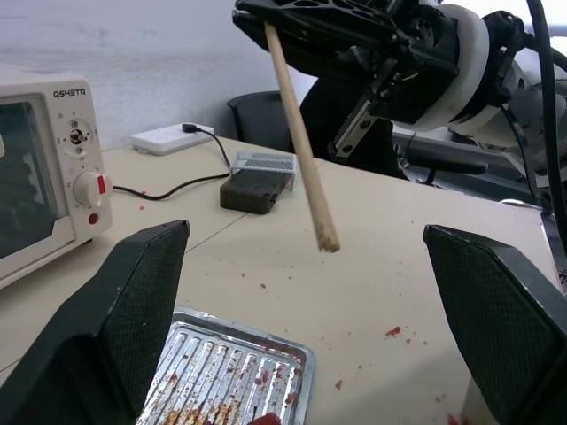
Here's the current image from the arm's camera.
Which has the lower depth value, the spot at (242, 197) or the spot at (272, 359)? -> spot at (272, 359)
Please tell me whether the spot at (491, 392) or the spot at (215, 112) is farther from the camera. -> spot at (215, 112)
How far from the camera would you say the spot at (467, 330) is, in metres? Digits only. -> 0.079
